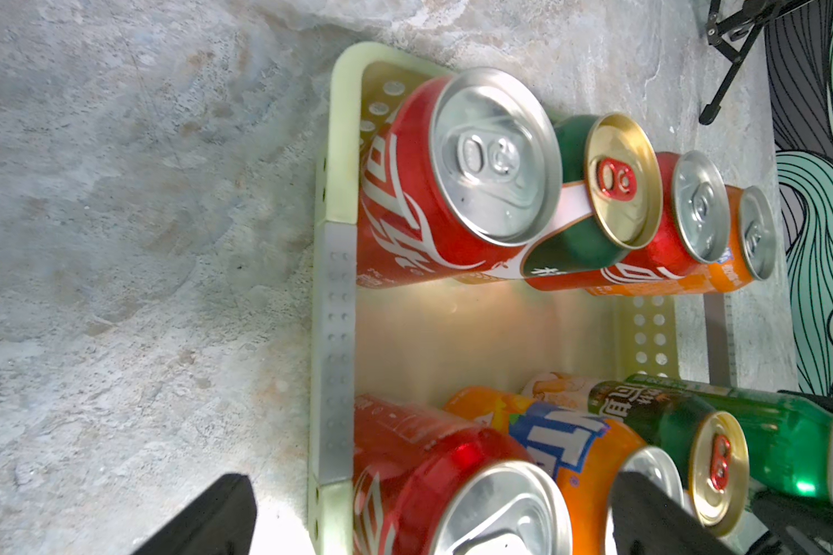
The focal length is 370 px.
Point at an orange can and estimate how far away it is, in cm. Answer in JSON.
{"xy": [584, 448], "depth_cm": 14.6}
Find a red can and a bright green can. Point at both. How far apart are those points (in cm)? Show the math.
Red can: at (462, 168), depth ~ 11.2 cm
Bright green can: at (802, 445), depth ~ 19.0 cm
Gap across the image ~ 21.2 cm
Depth gap = 19.0 - 11.2 = 7.8 cm
Straight-line distance = sqrt(gap across the image**2 + depth gap**2) = sqrt(21.2**2 + 7.8**2) = 22.6 cm
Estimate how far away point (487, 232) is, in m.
0.117
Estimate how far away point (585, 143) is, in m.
0.143
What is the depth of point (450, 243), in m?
0.116
